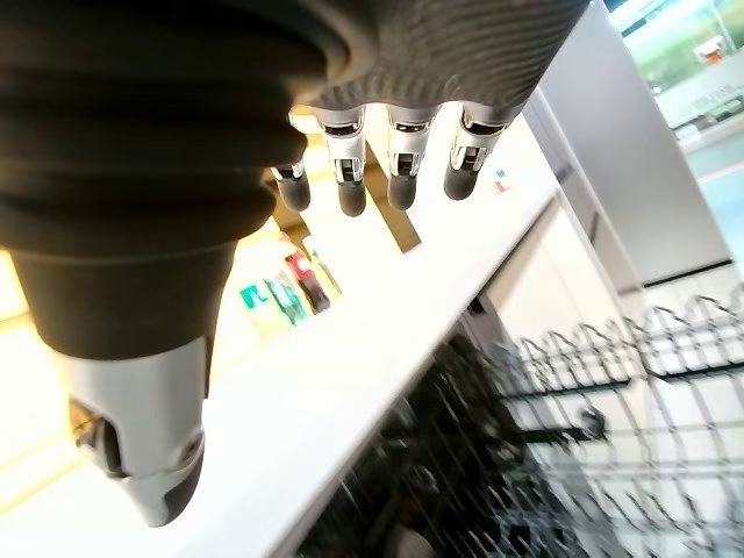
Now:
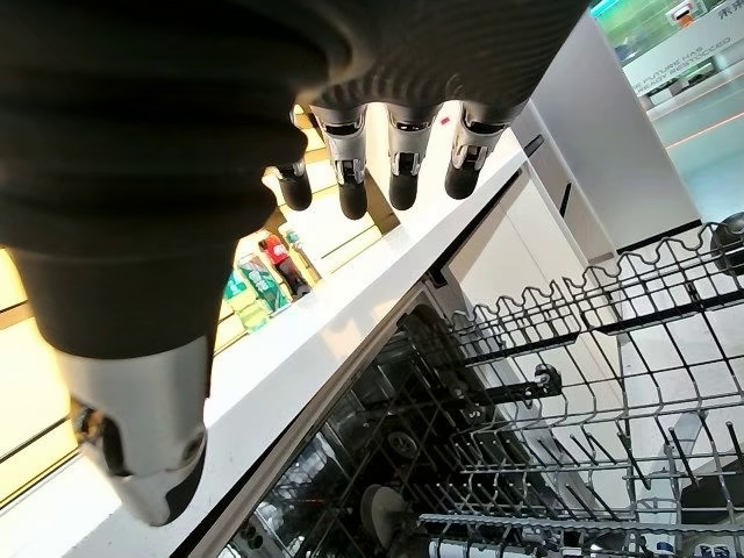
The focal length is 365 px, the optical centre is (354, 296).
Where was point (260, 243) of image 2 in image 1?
[287, 258]
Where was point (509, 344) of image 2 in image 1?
[553, 383]
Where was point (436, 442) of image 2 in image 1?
[465, 482]
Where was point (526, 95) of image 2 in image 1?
on the gripper
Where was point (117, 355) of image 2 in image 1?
on the gripper
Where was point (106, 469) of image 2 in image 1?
on the gripper
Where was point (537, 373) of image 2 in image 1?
[581, 417]
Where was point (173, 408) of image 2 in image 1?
on the gripper
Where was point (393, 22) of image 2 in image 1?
on the gripper
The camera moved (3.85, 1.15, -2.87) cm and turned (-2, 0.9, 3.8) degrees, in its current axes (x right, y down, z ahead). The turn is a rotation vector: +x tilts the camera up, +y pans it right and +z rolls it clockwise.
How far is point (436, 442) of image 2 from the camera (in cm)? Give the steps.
Same point in image 1: (465, 482)
Lens distortion: small
Without the rotation = (465, 482) rotated by (2, -0.9, -3.8) degrees = (468, 458)
Parallax in x = 468 − 436 = 32 px
Pixels from centre = 468 − 354 = 114 px
Depth = (focal length × move right − pixels from centre × move ahead) ÷ parallax = (365 × 3.85 − 114 × (-2.87)) ÷ 32 = (1405.25 − (-327.18)) ÷ 32 = 1732.43 ÷ 32 = 54.1 cm
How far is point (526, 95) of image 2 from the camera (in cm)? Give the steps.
Same point in image 1: it moves with the camera, so can't triangulate
Estimated depth ≈ 9.2 cm
